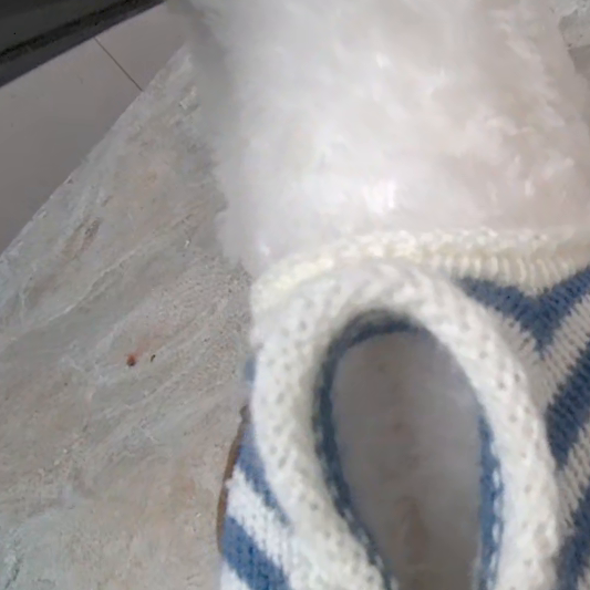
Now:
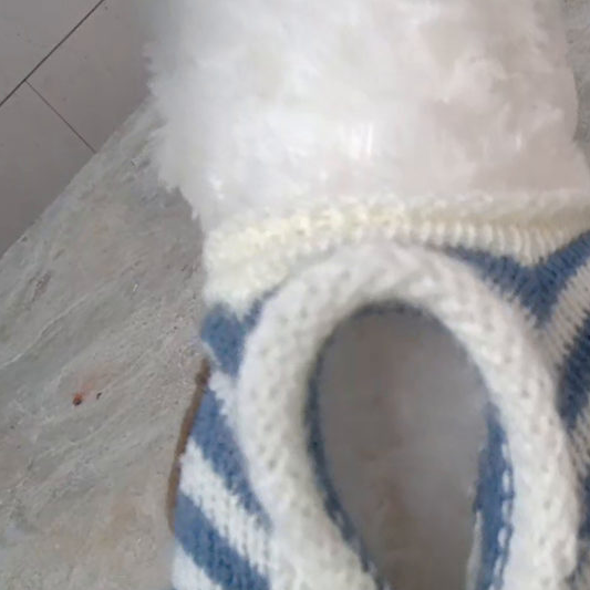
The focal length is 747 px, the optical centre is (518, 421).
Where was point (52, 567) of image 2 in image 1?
[112, 534]
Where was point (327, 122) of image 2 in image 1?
moved
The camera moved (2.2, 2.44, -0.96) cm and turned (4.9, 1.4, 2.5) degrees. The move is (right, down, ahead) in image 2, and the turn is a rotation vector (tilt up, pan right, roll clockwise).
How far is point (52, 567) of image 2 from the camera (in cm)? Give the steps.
Match in image 1: (112, 534)
Lens distortion: small, but non-square pixels can throw off triangulation
Depth ≈ 35.8 cm
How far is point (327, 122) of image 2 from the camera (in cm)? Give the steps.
Match in image 1: it moved, so can't triangulate
Depth ≈ 13.2 cm
